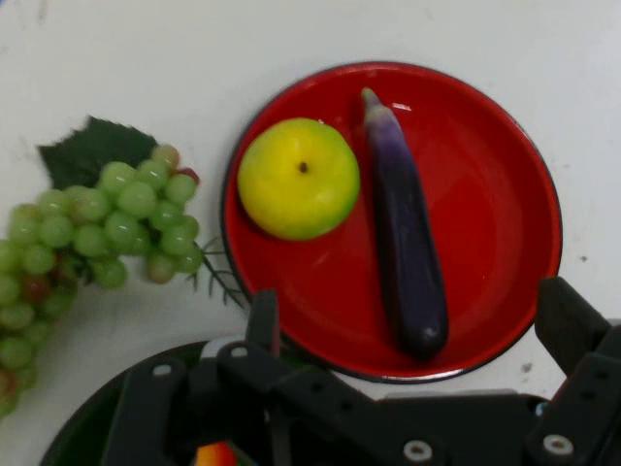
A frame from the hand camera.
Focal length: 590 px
### Before I do anything, I need to know how wide the apple is.
1. 80 millimeters
2. 158 millimeters
1.

### Find the true width of the eggplant.
1. 38 millimeters
2. 195 millimeters
3. 113 millimeters
4. 66 millimeters
1.

### Which is further into the scene, the apple or the red plate?
1. the apple
2. the red plate
2.

